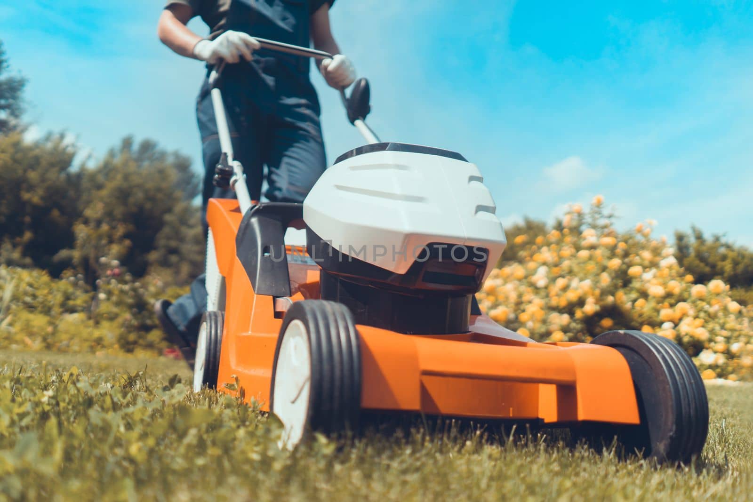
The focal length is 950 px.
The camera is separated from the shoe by 6.9 feet.
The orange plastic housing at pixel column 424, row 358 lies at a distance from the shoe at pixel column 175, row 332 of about 3.5 feet.
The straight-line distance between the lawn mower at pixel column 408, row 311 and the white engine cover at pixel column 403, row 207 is 0.5 feet.
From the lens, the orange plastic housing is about 3.9 feet away.
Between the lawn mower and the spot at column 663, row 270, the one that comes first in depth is the lawn mower.
